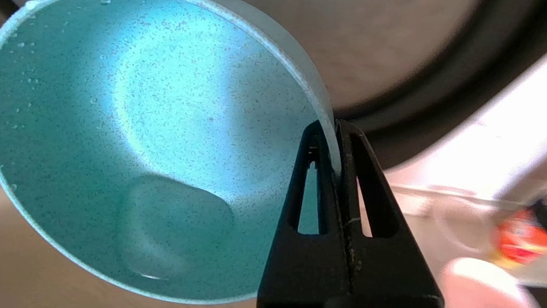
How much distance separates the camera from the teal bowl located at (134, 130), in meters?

About 0.161 meters

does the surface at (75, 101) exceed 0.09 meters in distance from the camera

Yes

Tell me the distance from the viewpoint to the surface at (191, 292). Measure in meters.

About 0.141 meters

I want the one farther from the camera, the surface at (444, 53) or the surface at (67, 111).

The surface at (444, 53)

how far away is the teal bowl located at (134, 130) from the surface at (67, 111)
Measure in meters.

About 0.029 meters

